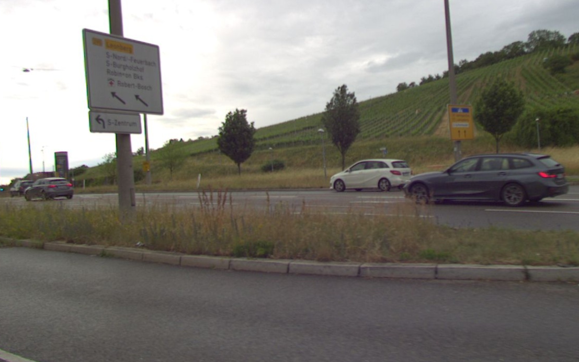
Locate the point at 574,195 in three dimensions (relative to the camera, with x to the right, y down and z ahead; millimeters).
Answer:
(7103, 353, 12828)

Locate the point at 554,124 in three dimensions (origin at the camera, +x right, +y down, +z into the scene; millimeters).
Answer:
(28749, -5969, 55682)

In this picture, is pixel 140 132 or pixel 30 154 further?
pixel 30 154

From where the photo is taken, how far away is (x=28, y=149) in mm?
77757

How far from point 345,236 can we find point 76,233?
241 inches

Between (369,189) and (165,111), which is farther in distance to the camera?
(369,189)

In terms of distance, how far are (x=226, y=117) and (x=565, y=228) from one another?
43.6 meters

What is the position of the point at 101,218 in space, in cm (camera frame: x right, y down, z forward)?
(-483, 93, 1362)

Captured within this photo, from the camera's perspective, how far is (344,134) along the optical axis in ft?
140

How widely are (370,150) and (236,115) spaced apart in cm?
2415

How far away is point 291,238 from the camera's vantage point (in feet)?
26.7

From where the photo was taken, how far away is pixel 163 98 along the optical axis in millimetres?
13375

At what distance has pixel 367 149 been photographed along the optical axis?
69972 mm

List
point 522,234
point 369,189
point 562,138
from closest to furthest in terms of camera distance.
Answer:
point 522,234 → point 369,189 → point 562,138

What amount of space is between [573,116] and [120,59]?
176ft

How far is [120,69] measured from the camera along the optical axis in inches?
497

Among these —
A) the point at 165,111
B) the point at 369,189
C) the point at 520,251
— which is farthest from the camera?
the point at 369,189

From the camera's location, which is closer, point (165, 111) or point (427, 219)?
point (427, 219)

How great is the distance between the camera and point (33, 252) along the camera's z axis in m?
11.6

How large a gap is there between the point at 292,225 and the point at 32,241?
6448 mm

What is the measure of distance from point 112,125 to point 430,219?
7723mm

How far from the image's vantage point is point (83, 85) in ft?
38.7

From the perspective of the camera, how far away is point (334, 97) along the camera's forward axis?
43299mm
